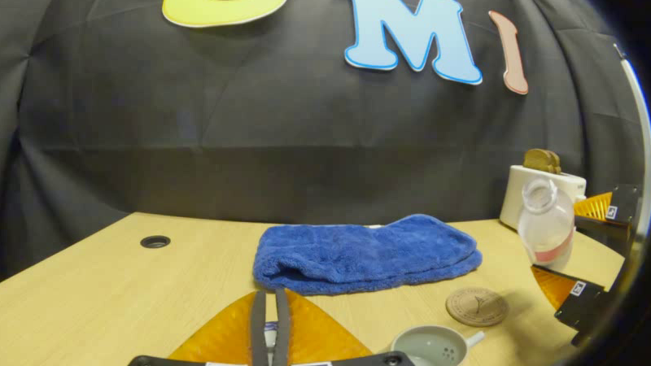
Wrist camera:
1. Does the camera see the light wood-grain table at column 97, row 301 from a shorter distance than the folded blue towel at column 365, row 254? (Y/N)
Y.
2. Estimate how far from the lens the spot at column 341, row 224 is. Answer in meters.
0.59 m.
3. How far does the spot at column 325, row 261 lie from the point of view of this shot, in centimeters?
35 cm.
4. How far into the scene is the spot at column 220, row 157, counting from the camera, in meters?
0.51 m.
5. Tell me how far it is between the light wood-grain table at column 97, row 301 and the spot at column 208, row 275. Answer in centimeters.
17 cm.
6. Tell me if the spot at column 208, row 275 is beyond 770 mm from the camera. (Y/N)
N.
